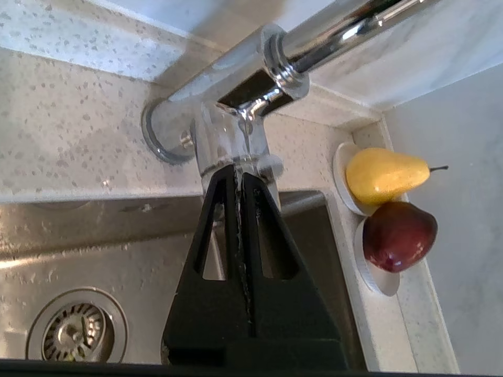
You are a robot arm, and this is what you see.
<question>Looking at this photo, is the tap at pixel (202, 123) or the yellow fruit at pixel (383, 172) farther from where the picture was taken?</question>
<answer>The yellow fruit is more distant.</answer>
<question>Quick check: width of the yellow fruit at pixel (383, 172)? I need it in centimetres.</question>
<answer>8.1 centimetres or so.</answer>
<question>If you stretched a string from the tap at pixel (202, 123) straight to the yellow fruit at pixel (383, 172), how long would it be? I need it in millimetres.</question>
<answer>Just about 302 millimetres.</answer>
